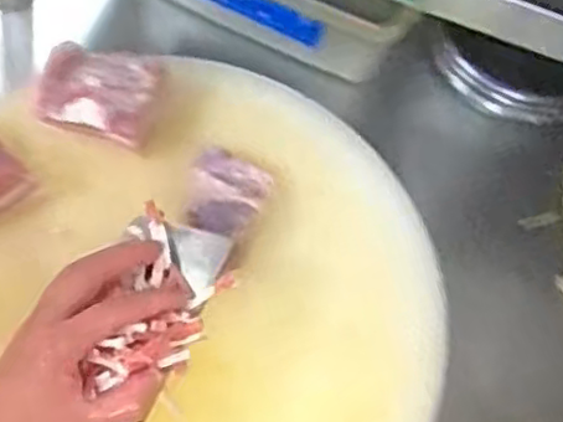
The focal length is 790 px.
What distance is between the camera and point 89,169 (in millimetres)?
668

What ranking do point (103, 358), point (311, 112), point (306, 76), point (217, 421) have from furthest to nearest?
point (306, 76)
point (311, 112)
point (217, 421)
point (103, 358)

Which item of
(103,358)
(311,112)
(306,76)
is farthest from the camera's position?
(306,76)

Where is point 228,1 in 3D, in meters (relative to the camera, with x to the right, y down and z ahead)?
(-0.051, -0.201, 0.767)

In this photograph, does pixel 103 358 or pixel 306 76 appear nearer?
pixel 103 358

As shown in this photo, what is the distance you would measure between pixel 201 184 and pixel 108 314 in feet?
0.63

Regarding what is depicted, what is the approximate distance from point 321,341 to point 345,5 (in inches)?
11.67

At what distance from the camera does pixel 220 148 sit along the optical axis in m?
0.66

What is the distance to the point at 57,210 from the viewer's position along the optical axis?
0.65 m

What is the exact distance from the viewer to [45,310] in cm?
49.5

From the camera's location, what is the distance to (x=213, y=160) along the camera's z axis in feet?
2.17

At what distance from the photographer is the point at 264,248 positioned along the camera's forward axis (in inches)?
25.58

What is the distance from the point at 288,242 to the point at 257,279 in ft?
0.13

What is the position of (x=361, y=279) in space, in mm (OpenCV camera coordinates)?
(64, 56, 647)

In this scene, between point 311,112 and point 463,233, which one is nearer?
point 311,112

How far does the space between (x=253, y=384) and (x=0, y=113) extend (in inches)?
12.28

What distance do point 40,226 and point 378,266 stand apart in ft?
0.92

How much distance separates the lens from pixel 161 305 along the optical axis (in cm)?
50.5

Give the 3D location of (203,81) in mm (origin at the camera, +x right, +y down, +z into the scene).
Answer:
(-66, -110, 672)

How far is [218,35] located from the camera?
0.82 meters

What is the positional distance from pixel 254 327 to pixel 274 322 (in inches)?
0.65

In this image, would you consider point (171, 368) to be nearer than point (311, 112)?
Yes

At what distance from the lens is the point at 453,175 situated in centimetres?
90.6
